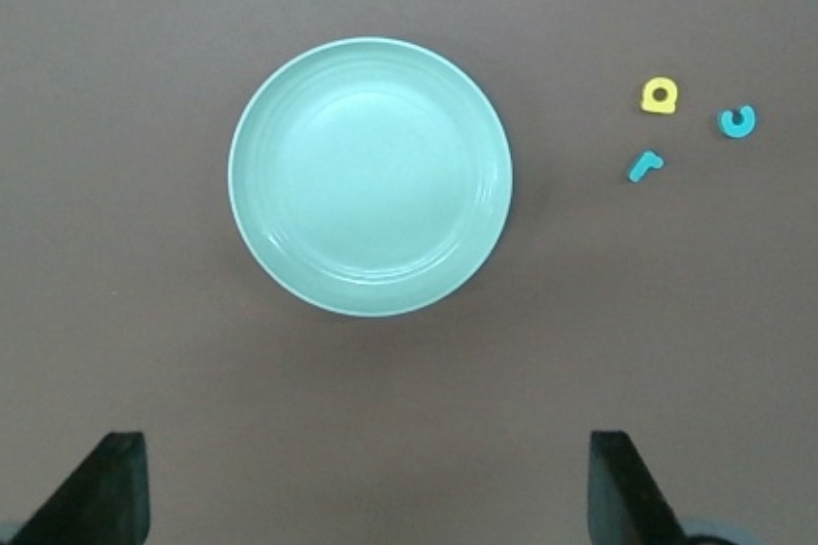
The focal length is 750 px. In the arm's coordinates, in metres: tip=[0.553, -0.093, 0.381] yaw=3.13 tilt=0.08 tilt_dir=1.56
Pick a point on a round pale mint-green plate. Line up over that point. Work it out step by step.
Round pale mint-green plate: at (368, 178)
Going straight down, the gripper lands at: (403, 160)
Gap right in the image ≈ -0.026 m
Gap up in the image ≈ -0.012 m
Image right, in the arm's axes = (cos(yaw), sin(yaw)) = (cos(3.13), sin(3.13)) = (-1.000, 0.012)
Image up, in the arm's axes = (-sin(yaw), cos(yaw)) = (-0.012, -1.000)
Move = gap right × image right + gap up × image up = -0.026 × (-1.000, 0.012) + (-0.012) × (-0.012, -1.000) = (0.026, 0.012) m
Target = tip + move = (0.553, -0.093) + (0.026, 0.012) = (0.579, -0.081) m
Distance to move = √(0.026² + 0.012²) = 0.029 m
Lined up before moving (within 0.02 m)? 0.029 ≥ 0.02, so no
